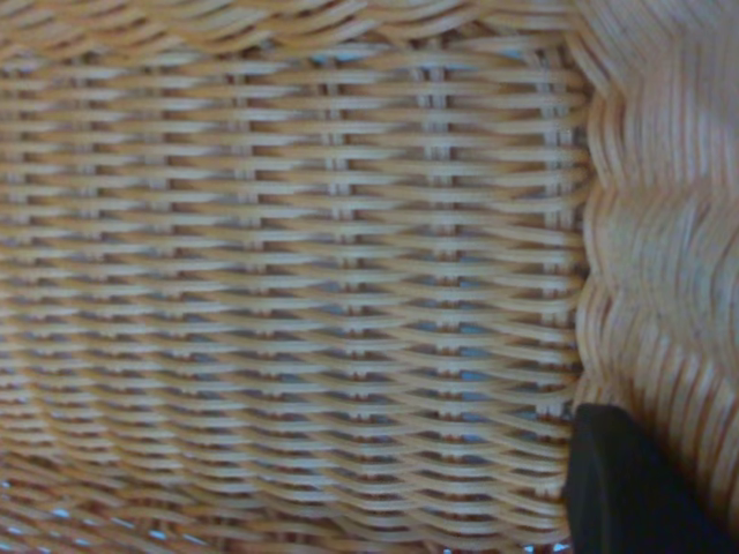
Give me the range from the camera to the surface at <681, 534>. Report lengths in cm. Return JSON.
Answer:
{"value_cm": 8.7}
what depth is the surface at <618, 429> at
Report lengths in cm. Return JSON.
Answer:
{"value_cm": 11.3}
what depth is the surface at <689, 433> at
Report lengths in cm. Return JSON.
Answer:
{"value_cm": 11.2}
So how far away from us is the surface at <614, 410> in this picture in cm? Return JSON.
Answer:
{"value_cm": 12.1}
